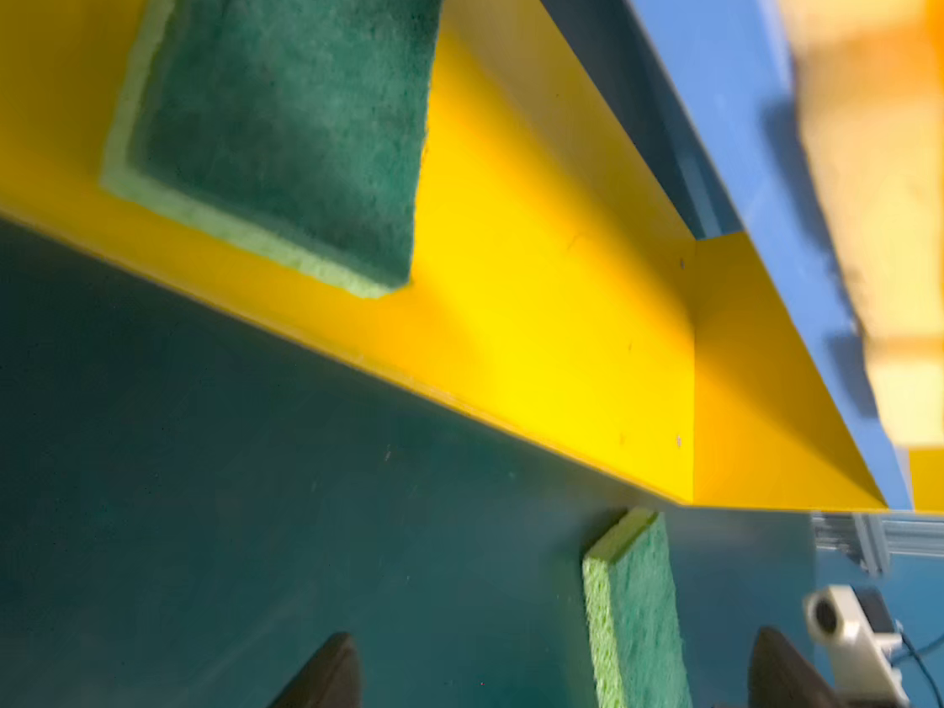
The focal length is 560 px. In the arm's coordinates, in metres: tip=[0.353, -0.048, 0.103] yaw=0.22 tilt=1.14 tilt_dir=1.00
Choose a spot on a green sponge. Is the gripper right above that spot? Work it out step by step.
Green sponge: at (265, 141)
Where the gripper would land: (230, 598)
Error right in the image ≈ -0.024 m, ignoring height (the point only appears right of the landing spot because of the viewpoint)
Error up in the image ≈ 0.096 m
Image right, in the arm's axes = (cos(yaw), sin(yaw)) = (cos(0.22), sin(0.22)) = (0.976, 0.218)
Image up, in the arm's axes = (-sin(yaw), cos(yaw)) = (-0.218, 0.976)
Move = error right × image right + error up × image up = -0.024 × (0.976, 0.218) + 0.096 × (-0.218, 0.976) = (-0.044, 0.088) m
New position = tip + move = (0.353, -0.048) + (-0.044, 0.088) = (0.309, 0.040) m
Distance to move = √((-0.044)² + 0.088²) = 0.098 m
Lined up (within 0.02 m)? 0.098 ≥ 0.02, so no
